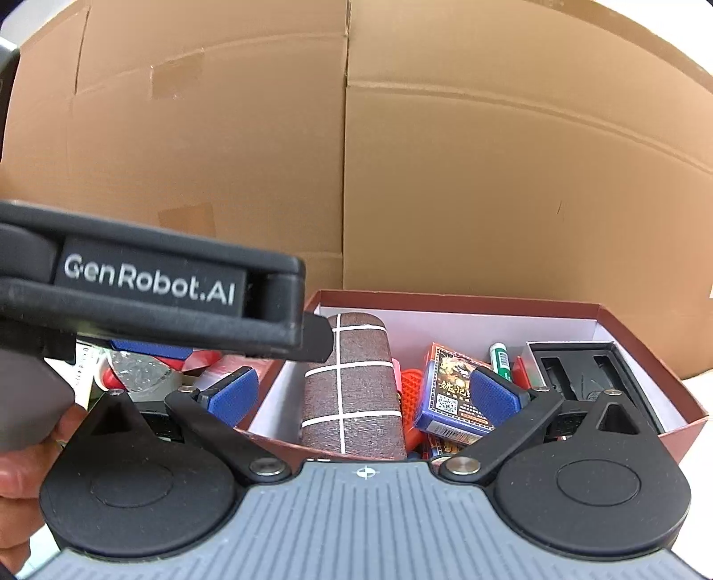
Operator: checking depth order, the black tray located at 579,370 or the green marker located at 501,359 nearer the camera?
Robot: black tray
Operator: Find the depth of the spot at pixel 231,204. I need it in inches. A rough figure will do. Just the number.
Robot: 12
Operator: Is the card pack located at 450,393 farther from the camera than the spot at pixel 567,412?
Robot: yes
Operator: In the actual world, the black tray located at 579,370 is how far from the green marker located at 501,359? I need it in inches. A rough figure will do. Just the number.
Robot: 3
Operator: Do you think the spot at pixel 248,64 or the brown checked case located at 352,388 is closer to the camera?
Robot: brown checked case located at 352,388
